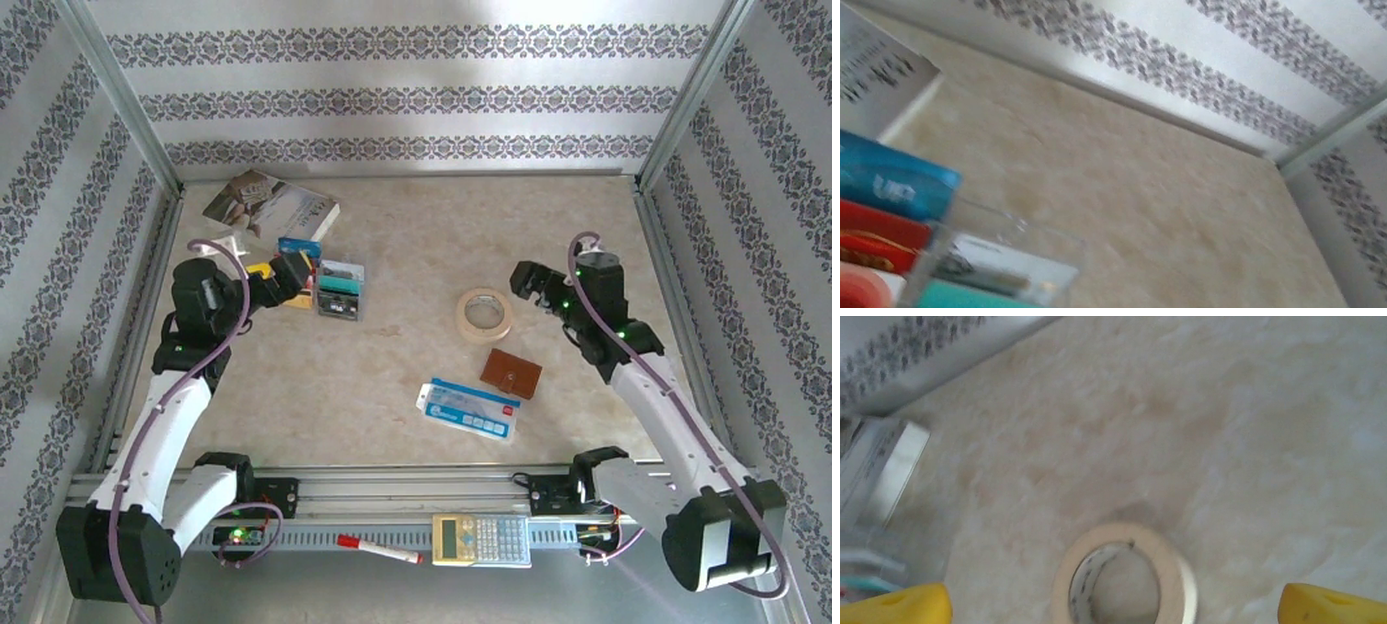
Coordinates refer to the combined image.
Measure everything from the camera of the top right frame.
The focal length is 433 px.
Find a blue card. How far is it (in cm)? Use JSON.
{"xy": [868, 170], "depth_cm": 24.4}
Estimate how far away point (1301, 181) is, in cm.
93.5
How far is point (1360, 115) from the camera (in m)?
0.833
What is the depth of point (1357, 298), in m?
0.796
